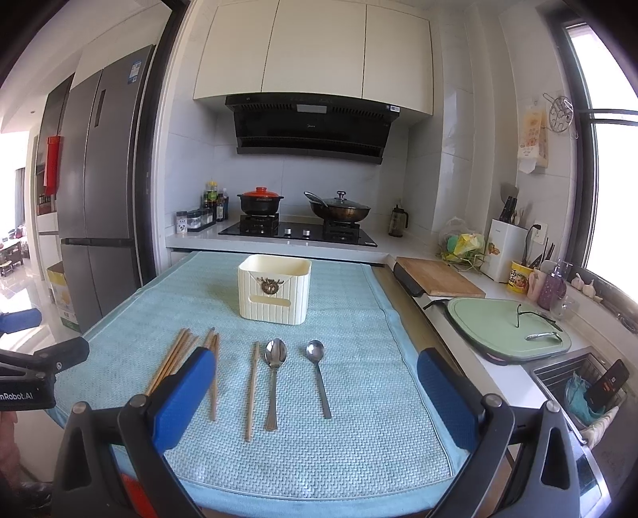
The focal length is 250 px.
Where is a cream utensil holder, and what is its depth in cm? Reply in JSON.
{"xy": [273, 283], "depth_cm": 52.6}
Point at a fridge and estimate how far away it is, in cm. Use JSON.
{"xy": [109, 243], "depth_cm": 94.0}
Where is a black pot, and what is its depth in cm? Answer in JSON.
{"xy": [255, 205], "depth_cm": 118.6}
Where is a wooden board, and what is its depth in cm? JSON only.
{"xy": [437, 277], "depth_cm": 71.7}
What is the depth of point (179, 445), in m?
0.23
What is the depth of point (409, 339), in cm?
54.1
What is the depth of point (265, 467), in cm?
23.4
